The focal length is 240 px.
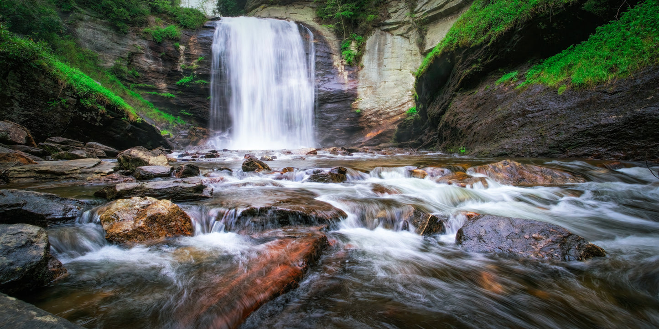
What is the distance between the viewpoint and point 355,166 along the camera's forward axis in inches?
296

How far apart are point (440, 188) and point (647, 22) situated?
6.61 metres

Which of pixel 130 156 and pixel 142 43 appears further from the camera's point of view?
pixel 142 43

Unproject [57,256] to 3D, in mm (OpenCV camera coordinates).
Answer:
(-2581, 875, 2275)

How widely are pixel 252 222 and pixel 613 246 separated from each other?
13.6 ft

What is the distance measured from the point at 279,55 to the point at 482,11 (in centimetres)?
1524

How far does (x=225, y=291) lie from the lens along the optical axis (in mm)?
1607

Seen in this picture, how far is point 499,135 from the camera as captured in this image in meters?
7.94

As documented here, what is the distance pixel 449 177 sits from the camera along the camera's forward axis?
522cm

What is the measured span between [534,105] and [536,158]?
5.57 ft

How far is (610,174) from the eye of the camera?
4.85 meters

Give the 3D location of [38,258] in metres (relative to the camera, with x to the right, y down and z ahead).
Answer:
(-2.08, 0.67, 1.71)

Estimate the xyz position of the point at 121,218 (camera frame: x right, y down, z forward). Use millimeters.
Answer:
(-2344, 608, 2707)

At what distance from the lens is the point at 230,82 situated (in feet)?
62.5

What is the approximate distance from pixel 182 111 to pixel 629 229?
2172cm

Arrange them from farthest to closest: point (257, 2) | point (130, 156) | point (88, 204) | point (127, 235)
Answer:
point (257, 2) → point (130, 156) → point (88, 204) → point (127, 235)

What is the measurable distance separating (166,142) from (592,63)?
17.7 meters

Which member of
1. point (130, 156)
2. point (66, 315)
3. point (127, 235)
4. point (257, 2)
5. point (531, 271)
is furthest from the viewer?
point (257, 2)

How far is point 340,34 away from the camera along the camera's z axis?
861 inches

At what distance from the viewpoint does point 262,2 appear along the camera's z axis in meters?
25.1

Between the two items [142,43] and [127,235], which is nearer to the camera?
[127,235]

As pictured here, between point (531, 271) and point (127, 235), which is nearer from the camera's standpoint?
point (531, 271)

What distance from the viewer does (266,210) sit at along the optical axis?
3.19 metres
